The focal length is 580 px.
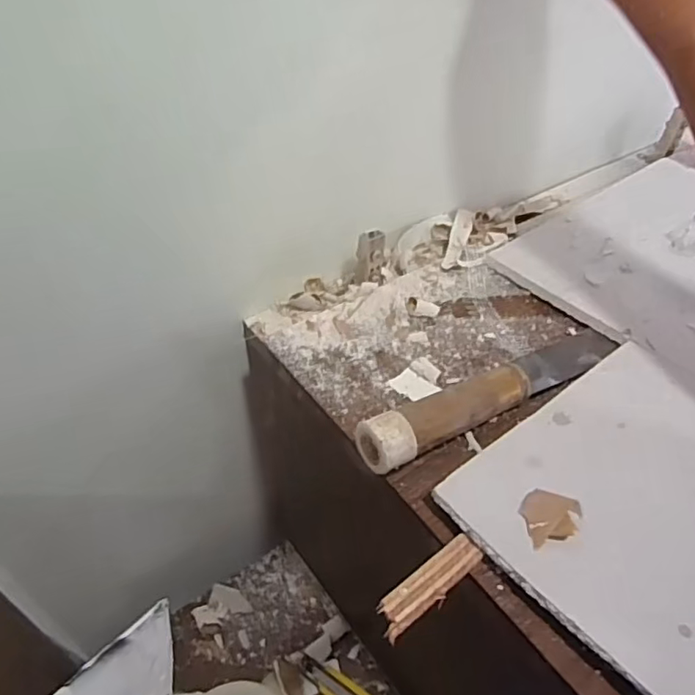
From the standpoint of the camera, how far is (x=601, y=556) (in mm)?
314

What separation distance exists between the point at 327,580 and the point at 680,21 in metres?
0.60

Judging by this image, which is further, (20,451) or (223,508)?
(223,508)

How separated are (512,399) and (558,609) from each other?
143mm

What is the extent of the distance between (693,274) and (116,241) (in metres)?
0.47

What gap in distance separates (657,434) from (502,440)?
0.10 m

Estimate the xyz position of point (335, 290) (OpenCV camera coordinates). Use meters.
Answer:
(-0.011, -0.050, 0.533)

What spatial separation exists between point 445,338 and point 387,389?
0.07m

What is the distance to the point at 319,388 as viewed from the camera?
425mm

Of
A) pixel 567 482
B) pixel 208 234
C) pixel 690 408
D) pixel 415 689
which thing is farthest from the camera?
pixel 415 689

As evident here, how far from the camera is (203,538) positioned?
0.66 metres

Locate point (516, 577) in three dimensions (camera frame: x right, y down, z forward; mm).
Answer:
(93, 127, 310)

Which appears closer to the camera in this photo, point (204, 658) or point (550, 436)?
point (550, 436)

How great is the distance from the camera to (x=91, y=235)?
43.0 cm

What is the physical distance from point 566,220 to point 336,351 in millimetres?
284

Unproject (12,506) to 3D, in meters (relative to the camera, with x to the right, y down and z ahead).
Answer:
(-0.284, 0.136, 0.493)

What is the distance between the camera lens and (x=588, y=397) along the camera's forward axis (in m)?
0.40

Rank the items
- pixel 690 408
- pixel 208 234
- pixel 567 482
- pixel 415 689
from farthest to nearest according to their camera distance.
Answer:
pixel 415 689, pixel 208 234, pixel 690 408, pixel 567 482

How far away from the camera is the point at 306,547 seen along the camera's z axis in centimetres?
69.4

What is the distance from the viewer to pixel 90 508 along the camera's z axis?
21.53 inches

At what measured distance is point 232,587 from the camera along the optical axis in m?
0.68

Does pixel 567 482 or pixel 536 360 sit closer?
pixel 567 482

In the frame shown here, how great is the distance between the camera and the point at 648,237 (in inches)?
21.80
